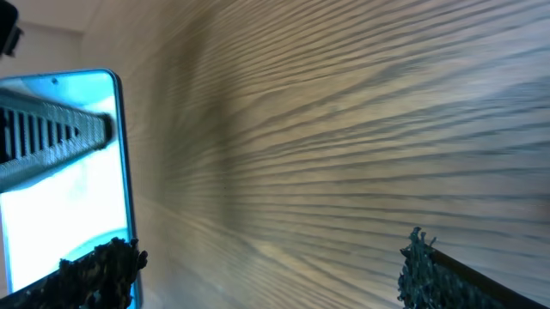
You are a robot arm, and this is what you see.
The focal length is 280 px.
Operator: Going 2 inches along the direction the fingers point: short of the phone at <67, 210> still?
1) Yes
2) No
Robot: 1)
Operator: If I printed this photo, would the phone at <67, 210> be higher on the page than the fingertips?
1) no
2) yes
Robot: 2)
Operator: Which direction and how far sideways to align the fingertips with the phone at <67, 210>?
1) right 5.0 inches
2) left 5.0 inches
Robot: 2)
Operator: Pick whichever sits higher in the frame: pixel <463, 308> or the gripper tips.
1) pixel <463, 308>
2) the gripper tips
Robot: 2)
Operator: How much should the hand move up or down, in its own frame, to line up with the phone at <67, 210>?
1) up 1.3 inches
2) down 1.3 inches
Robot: 2)
